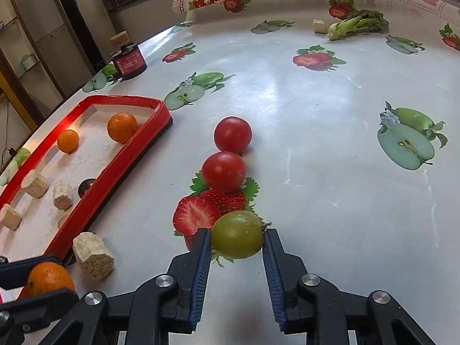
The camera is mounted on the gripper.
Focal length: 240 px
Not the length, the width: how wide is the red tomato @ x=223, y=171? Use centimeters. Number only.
3.4
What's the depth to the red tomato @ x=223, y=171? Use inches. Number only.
6.8
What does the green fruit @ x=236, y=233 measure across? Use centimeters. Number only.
2.7
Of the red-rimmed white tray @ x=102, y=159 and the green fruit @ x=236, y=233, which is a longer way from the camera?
red-rimmed white tray
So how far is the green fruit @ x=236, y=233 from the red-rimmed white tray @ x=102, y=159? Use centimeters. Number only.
21.4
